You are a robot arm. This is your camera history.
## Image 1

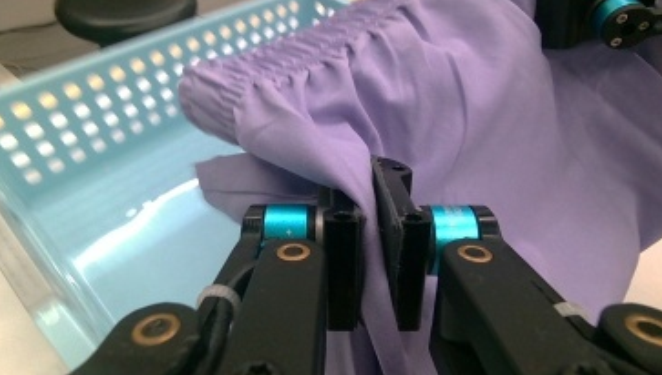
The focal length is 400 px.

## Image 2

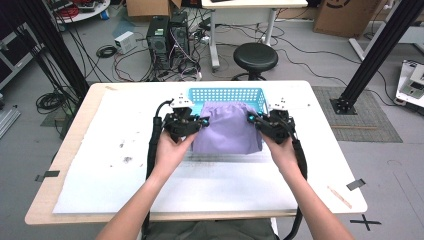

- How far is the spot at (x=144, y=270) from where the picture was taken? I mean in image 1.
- ~25.2 centimeters
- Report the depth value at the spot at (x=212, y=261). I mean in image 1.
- ~26.1 centimeters
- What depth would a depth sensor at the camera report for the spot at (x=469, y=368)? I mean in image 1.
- ~6.8 centimeters
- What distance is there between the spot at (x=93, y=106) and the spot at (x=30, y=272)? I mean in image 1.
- ~14.3 centimeters
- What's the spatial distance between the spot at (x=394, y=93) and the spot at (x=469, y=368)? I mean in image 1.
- ~8.0 centimeters
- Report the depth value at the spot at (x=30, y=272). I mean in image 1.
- ~15.7 centimeters
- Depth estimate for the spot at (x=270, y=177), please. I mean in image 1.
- ~10.2 centimeters
